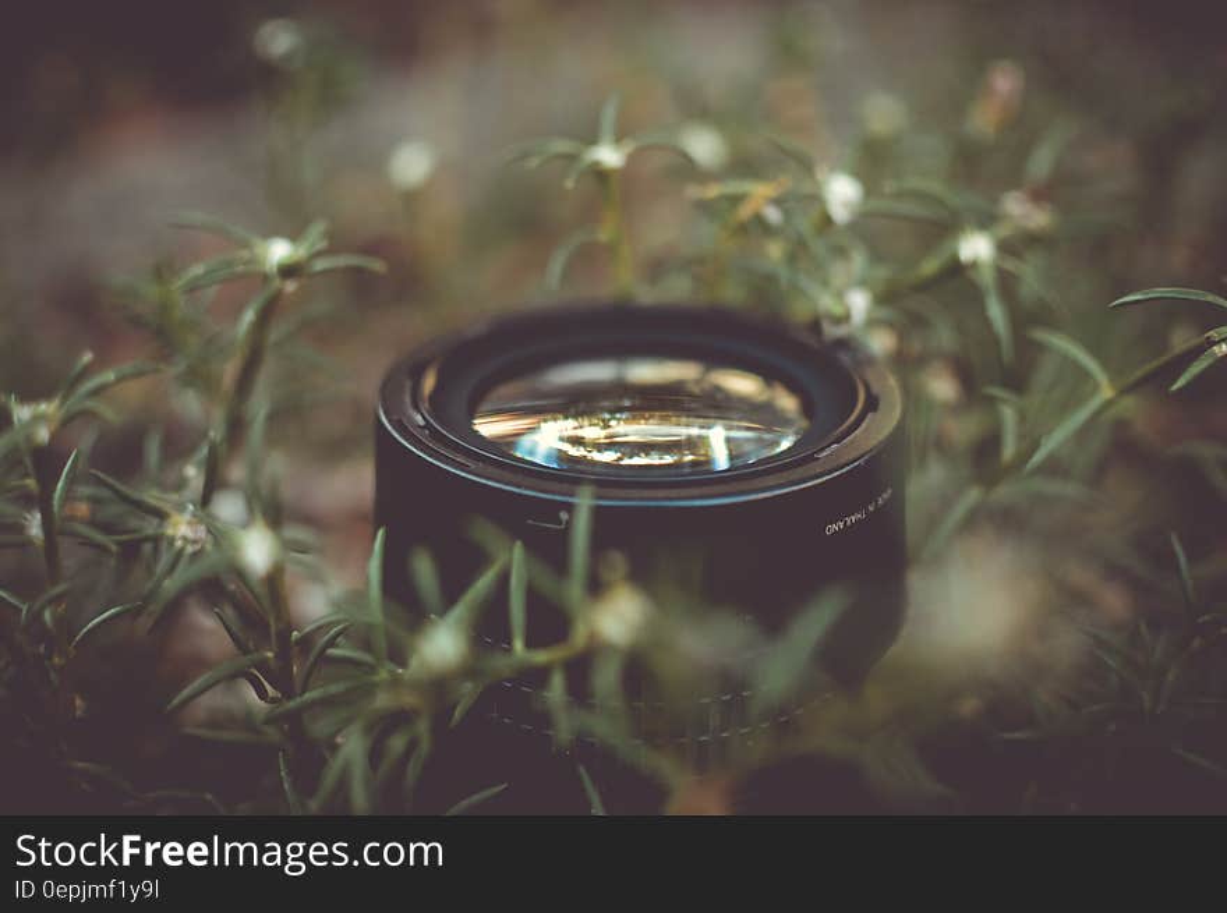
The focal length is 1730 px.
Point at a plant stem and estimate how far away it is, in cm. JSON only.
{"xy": [1025, 455], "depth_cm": 24.0}
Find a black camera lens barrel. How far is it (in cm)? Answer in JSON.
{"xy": [651, 470], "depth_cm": 21.3}
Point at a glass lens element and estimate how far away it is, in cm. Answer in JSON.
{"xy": [640, 414], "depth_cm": 23.3}
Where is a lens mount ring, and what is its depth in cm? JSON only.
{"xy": [642, 331], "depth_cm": 25.2}
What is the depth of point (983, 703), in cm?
25.3
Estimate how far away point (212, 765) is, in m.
0.25
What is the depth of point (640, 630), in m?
0.19
